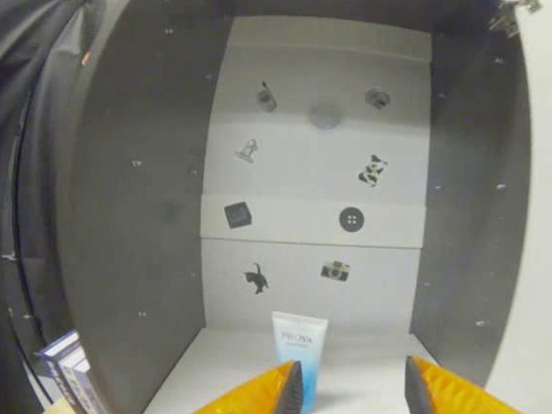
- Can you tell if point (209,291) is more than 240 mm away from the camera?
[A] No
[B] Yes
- B
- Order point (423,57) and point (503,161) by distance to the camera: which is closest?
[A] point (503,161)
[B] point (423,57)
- A
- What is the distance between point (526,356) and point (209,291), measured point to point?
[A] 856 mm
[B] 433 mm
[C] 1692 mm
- B
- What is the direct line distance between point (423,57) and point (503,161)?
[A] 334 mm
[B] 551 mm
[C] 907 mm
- A
